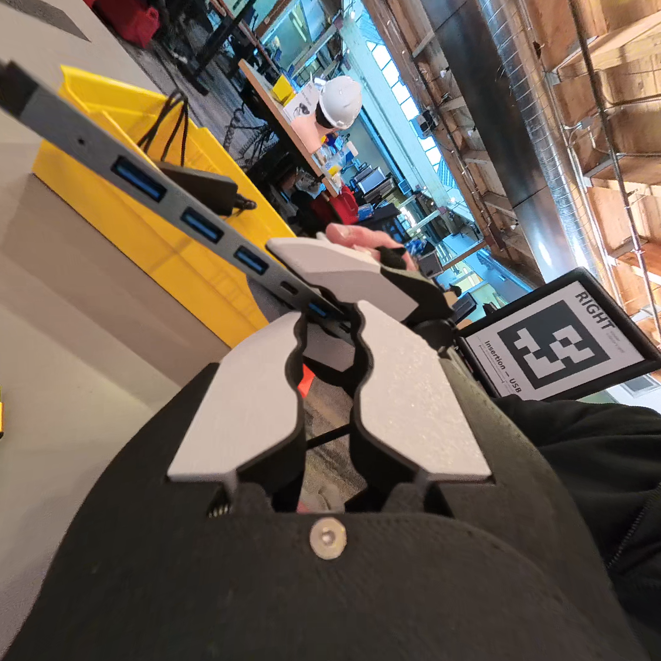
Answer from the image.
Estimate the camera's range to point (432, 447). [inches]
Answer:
about 2.7 in
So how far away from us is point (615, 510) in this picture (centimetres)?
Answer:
about 26.7 cm
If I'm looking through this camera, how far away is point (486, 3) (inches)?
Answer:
about 110.7 in
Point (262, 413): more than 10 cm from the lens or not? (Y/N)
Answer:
N
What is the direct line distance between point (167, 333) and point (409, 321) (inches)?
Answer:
about 9.8 in
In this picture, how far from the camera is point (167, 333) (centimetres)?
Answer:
about 30.6 cm
